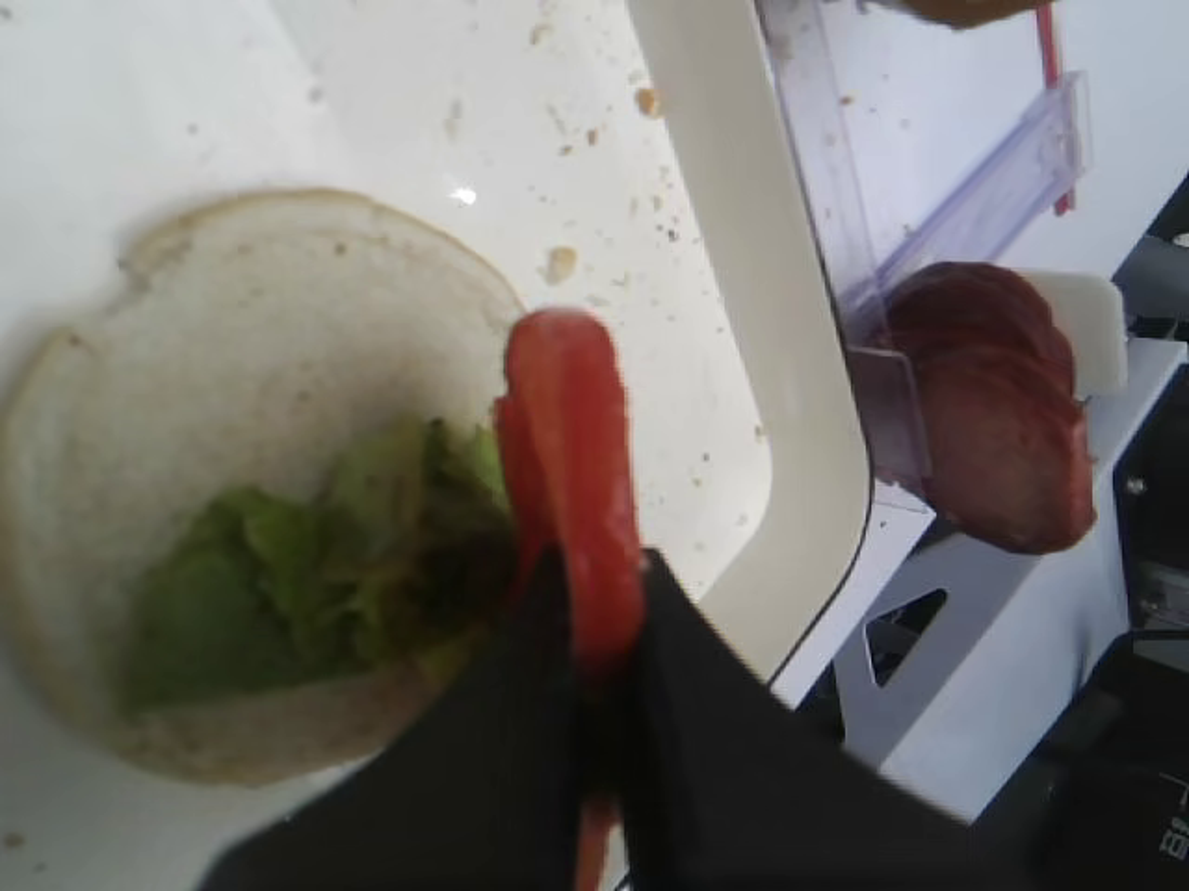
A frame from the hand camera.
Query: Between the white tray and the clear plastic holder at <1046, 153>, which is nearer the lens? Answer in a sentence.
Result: Of the clear plastic holder at <1046, 153> and the white tray, the lower depth value goes to the white tray.
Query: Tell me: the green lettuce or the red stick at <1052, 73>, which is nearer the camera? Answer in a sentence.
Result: From the camera's viewpoint, the closer of the green lettuce and the red stick at <1052, 73> is the green lettuce.
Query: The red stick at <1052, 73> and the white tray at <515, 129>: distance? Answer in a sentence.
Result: The straight-line distance between the red stick at <1052, 73> and the white tray at <515, 129> is 23.8 centimetres.
